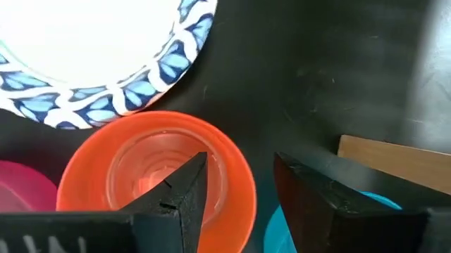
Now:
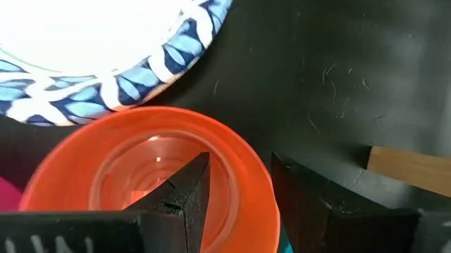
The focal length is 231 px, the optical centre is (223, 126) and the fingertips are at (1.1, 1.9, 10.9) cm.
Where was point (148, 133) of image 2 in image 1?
[150, 131]
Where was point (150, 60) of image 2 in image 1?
[148, 74]
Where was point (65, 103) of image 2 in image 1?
[85, 111]
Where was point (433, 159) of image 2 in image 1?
[391, 146]
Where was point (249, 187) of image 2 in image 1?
[236, 178]
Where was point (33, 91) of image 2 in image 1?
[60, 103]
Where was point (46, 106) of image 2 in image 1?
[71, 114]
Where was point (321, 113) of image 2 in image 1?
[297, 108]
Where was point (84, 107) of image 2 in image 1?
[100, 113]
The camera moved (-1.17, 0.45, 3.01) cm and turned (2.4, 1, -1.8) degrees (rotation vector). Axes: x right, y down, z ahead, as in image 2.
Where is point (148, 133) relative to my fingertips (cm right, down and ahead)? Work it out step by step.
Match in image 1: (150, 131)
Lens distortion: small
Without the rotation = (150, 131) rotated by (-2.4, -1, 1.8) degrees = (145, 138)
Parallax in y = 138 - 133 = 5 px, too small to triangulate
Estimated depth ≈ 13.9 cm
Right of the camera = (x - centre x) * depth / focal length = (148 - 223) * 13.9 / 231 = -4.5 cm
Down from the camera = (y - centre y) * depth / focal length = (133 - 126) * 13.9 / 231 = 0.4 cm
From the fingertips = (right, down, depth) - fingertips = (-4.5, 0.4, 13.9) - (1.1, 1.9, 10.9) = (-5.6, -1.5, 3.0) cm
Between the fingers? no
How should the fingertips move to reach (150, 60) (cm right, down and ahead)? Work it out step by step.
Match in image 1: (148, 74)
Lens distortion: small
Without the rotation = (148, 74) rotated by (-2.4, -1, 1.8) degrees = (146, 81)
Parallax in y = 81 - 60 = 21 px
Pixels from centre = 81 - 126 = -45 px
Depth = (focal length * move down - pixels from centre * move ahead) / parallax = (231 * 0.45 - (-45) * 3.01) / 21 = (103.95 - (-135.45)) / 21 = 239.4 / 21 = 11.4 cm
Right of the camera = (x - centre x) * depth / focal length = (150 - 223) * 11.4 / 231 = -3.6 cm
Down from the camera = (y - centre y) * depth / focal length = (60 - 126) * 11.4 / 231 = -3.3 cm
From the fingertips = (right, down, depth) - fingertips = (-3.6, -3.3, 11.4) - (1.1, 1.9, 10.9) = (-4.7, -5.2, 0.5) cm
Between the fingers? no
